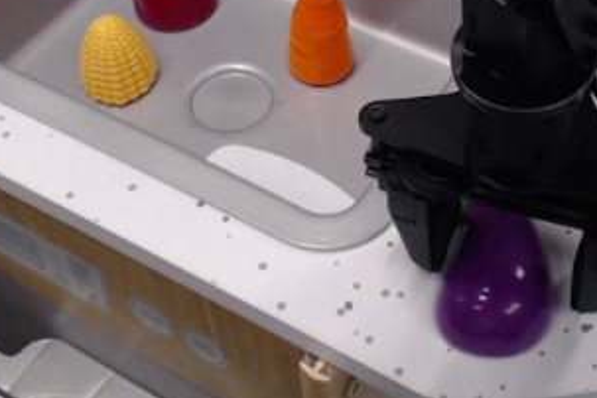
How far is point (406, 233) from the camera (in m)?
0.395
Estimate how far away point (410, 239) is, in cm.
39.7
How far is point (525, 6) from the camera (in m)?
0.295
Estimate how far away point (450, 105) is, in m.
0.376
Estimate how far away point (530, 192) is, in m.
0.374
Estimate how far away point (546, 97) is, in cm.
31.8
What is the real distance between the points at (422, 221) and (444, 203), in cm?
2.0
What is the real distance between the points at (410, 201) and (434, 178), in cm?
1.1
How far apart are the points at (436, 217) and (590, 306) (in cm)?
5.7
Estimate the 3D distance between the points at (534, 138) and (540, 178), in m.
0.018
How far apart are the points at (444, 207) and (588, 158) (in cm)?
6.5
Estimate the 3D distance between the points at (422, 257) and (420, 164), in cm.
4.3
